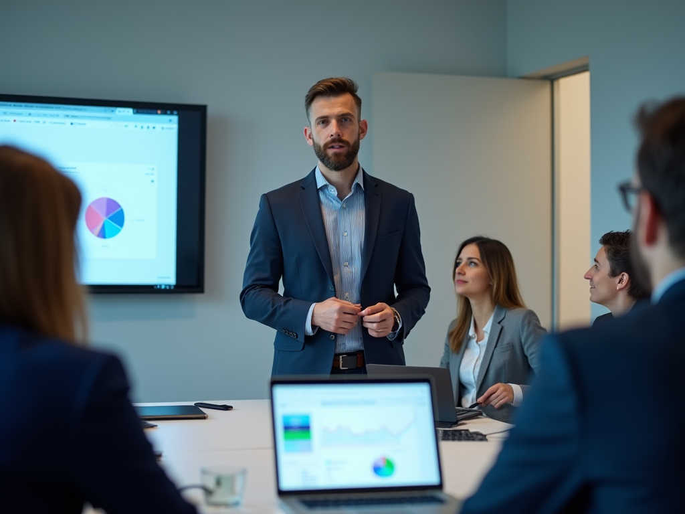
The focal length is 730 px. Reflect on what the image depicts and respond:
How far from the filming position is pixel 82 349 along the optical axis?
1058mm

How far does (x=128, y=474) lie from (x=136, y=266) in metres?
3.09

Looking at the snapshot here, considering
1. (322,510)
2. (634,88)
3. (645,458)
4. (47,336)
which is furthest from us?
(634,88)

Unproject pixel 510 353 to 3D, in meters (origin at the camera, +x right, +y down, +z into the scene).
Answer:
(0.70, 0.41, 3.04)

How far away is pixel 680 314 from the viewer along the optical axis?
39.2 inches

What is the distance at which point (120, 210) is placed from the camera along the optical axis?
4023mm

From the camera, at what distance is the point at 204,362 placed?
4.21 m

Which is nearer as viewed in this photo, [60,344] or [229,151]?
[60,344]

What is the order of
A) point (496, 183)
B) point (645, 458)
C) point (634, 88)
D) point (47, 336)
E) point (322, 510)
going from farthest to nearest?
point (496, 183) > point (634, 88) > point (322, 510) > point (47, 336) > point (645, 458)

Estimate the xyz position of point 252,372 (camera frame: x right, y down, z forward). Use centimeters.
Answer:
(-53, 68, 427)

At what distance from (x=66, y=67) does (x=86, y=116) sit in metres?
0.34

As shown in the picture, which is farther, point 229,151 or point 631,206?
point 229,151

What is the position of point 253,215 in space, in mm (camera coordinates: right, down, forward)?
(-522, -246, 4277)

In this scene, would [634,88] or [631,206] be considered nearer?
[631,206]

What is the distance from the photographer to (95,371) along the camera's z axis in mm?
1022

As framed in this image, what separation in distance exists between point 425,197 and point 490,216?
0.44 metres

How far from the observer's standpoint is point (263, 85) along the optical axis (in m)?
4.32

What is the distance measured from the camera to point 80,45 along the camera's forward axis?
4.07 metres

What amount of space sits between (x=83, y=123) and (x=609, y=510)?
365 cm

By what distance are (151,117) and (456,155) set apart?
1851mm

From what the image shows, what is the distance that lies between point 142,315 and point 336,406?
111 inches

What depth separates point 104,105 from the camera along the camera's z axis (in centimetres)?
397

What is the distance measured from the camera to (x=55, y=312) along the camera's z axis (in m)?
1.12
